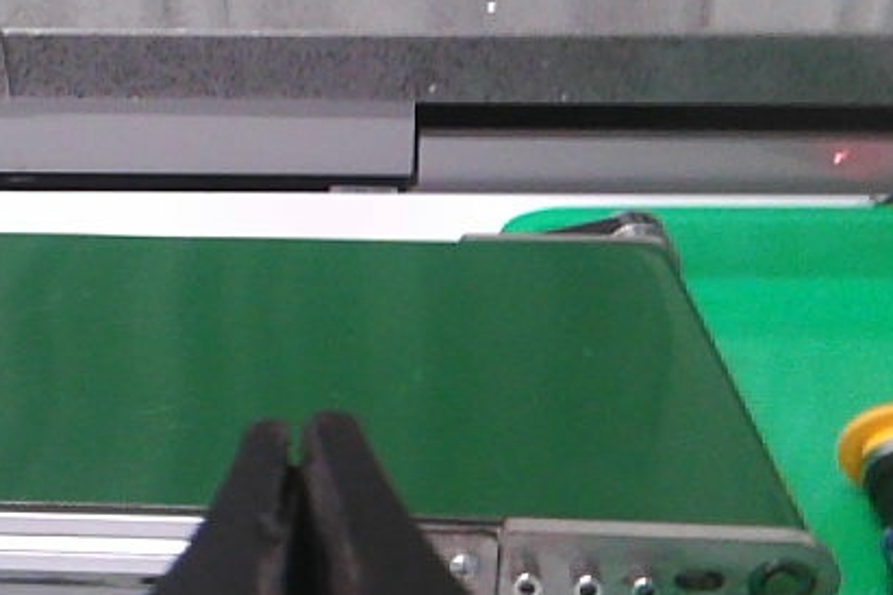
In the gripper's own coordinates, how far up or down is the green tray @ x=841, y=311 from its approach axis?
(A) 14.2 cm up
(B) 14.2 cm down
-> (B) 14.2 cm down
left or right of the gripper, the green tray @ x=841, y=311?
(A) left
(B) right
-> (B) right
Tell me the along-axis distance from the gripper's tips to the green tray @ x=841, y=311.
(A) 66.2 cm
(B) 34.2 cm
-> (B) 34.2 cm
